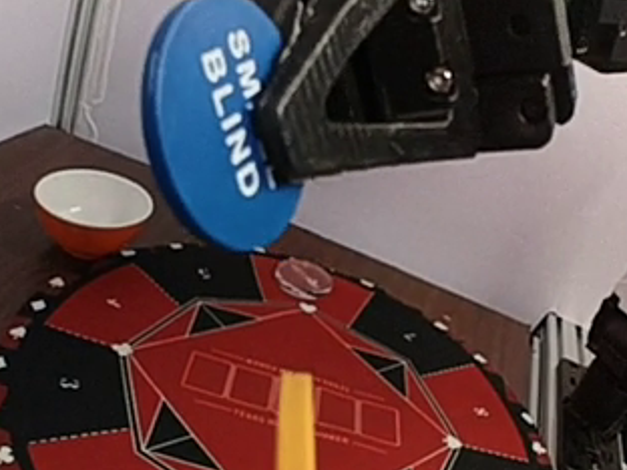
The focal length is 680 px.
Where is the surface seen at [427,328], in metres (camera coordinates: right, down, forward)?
(0.122, 0.099, 0.712)

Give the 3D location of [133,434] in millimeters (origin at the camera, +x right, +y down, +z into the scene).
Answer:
(-128, 141, 454)

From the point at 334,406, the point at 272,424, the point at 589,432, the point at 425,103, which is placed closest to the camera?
the point at 425,103

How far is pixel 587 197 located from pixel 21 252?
0.63 meters

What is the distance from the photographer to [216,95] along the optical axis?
0.12 metres

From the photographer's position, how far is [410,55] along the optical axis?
16.5 cm

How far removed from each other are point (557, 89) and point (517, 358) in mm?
590

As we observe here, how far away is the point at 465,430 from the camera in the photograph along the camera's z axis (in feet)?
1.88

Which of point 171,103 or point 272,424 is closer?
point 171,103

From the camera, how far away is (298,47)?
132mm

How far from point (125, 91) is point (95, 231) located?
1.267 feet

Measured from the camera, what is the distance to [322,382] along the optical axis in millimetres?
575

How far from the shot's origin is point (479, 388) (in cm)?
63.8

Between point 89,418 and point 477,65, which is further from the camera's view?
point 89,418

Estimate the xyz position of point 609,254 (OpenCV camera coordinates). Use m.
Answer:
(0.364, 0.019, 0.777)

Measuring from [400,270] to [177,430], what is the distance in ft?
1.36

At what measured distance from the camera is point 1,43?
0.74m

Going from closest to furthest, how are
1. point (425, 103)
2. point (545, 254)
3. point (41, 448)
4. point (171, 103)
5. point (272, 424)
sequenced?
1. point (171, 103)
2. point (425, 103)
3. point (41, 448)
4. point (272, 424)
5. point (545, 254)

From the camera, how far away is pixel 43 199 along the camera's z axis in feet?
2.01

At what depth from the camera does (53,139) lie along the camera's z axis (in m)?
0.86

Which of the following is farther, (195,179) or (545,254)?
(545,254)

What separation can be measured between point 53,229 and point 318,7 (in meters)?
0.52

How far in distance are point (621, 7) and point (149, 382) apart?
1.371 feet
